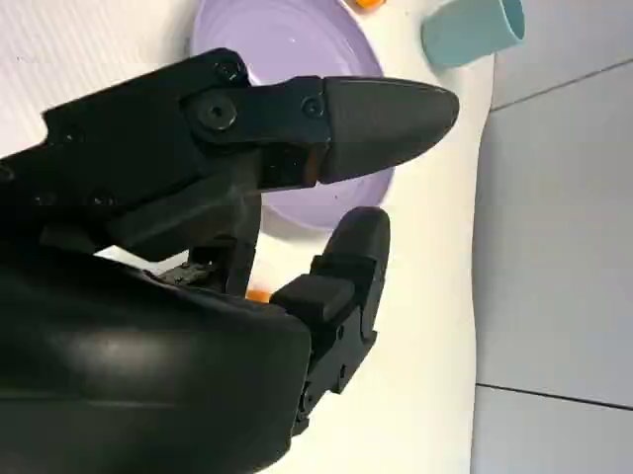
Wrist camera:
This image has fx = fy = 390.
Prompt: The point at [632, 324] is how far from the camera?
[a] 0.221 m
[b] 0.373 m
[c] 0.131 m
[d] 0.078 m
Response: [b] 0.373 m

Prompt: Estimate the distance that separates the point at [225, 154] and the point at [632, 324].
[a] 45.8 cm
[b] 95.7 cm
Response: [a] 45.8 cm

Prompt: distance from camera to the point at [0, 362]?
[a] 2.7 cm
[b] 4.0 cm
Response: [b] 4.0 cm

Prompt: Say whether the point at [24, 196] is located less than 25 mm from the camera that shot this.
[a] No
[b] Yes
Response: [a] No

